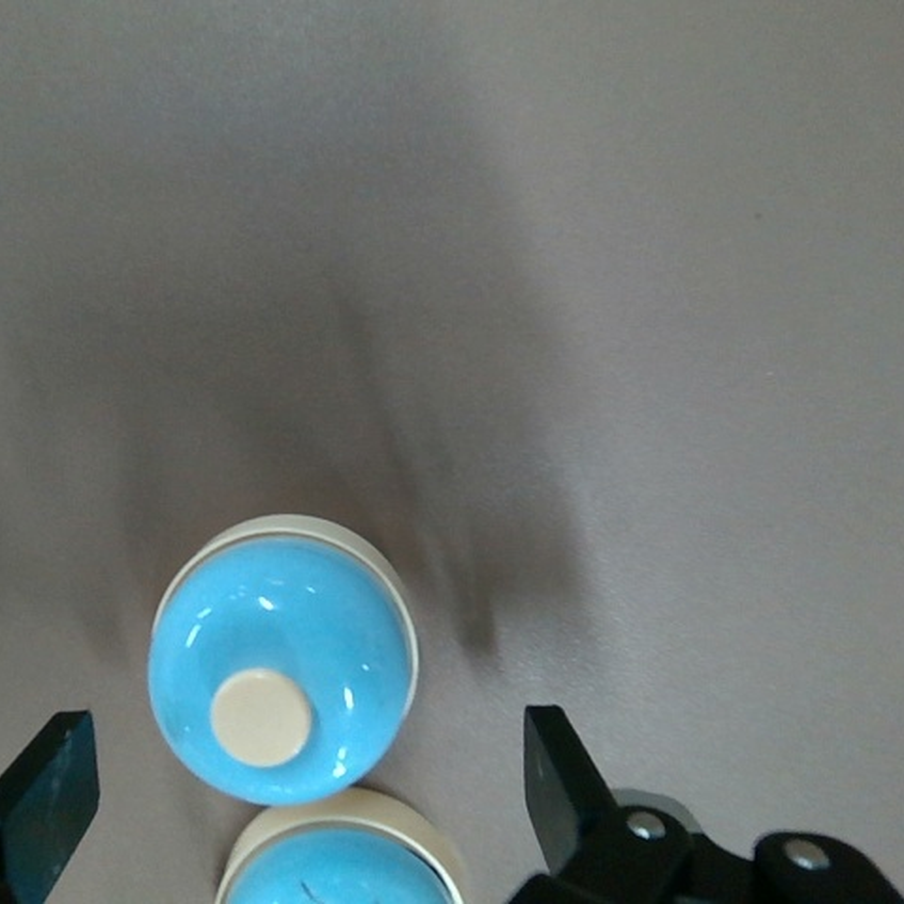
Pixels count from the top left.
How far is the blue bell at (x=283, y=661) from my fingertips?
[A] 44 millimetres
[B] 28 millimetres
B
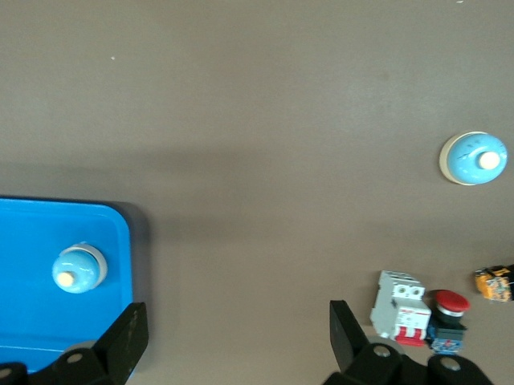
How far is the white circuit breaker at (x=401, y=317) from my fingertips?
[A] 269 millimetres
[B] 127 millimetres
A
